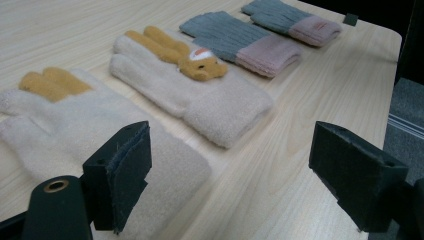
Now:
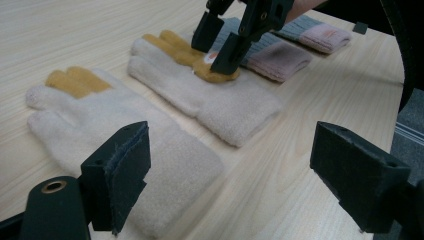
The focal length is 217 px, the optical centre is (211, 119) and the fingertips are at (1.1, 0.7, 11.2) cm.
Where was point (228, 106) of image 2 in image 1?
[216, 105]
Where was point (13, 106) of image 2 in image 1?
out of view
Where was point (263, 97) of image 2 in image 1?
[252, 94]
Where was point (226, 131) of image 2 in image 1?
[214, 132]
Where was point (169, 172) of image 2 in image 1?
[152, 179]
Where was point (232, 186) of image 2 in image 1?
[221, 190]
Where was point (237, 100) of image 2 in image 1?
[225, 98]
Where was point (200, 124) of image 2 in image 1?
[187, 125]
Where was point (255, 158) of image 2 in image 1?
[245, 159]
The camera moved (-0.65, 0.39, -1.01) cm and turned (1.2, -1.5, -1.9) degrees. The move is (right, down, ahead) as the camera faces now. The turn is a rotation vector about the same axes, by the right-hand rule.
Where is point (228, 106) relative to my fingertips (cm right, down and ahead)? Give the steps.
In image 1: (216, 105)
Lens distortion: small
Without the rotation = (216, 105) rotated by (-1.2, 1.5, 1.9) degrees = (222, 110)
Parallax in x = 222 - 228 = -6 px, too small to triangulate
Estimated depth: about 20.4 cm
Right of the camera = (x - centre x) * depth / focal length = (228 - 211) * 20.4 / 217 = 1.6 cm
Down from the camera = (y - centre y) * depth / focal length = (106 - 119) * 20.4 / 217 = -1.2 cm
From the fingertips = (right, down, depth) - fingertips = (1.6, -1.2, 20.4) - (1.1, 0.7, 11.2) = (0.5, -1.9, 9.2) cm
Between the fingers? no
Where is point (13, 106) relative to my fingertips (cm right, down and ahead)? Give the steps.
In image 1: out of view, so can't triangulate
Estimated depth: about 20.2 cm
Right of the camera: about -18.6 cm
Down from the camera: about -1.2 cm
From the fingertips = (right, down, depth) - fingertips = (-18.6, -1.2, 20.2) - (1.1, 0.7, 11.2) = (-19.7, -1.9, 9.0) cm
Between the fingers? no
